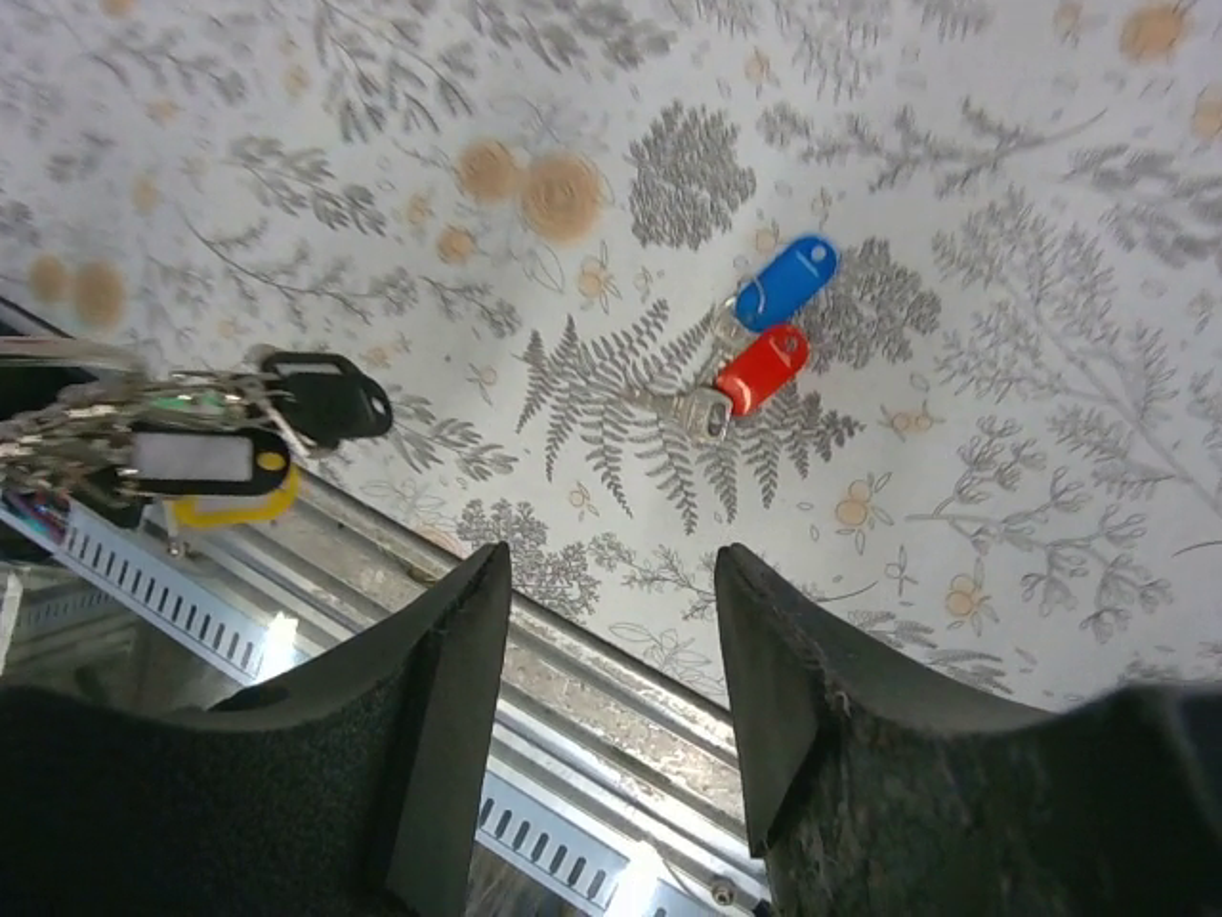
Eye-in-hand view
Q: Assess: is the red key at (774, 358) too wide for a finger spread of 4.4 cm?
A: no
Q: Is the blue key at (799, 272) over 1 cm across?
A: yes
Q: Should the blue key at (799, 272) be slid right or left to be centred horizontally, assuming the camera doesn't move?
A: left
